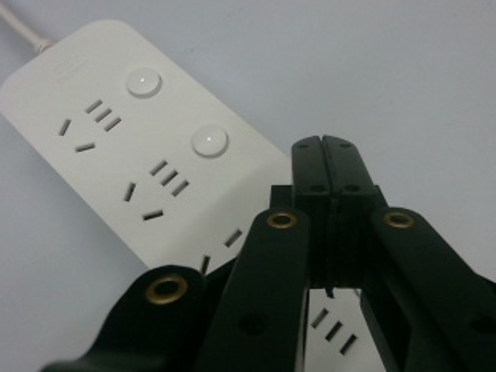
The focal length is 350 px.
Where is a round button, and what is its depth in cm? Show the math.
Position in the image: (209, 139)
Endpoints: (192, 141), (227, 141)
Apparent size = 227 − 192 = 35 px
Real size ≈ 1.4 cm
Depth = focal length × real size ÷ apparent size = 350 × 1.4 ÷ 35 = 14.0 cm
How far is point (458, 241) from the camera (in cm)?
16.5
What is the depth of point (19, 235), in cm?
15.7
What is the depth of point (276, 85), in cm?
19.2
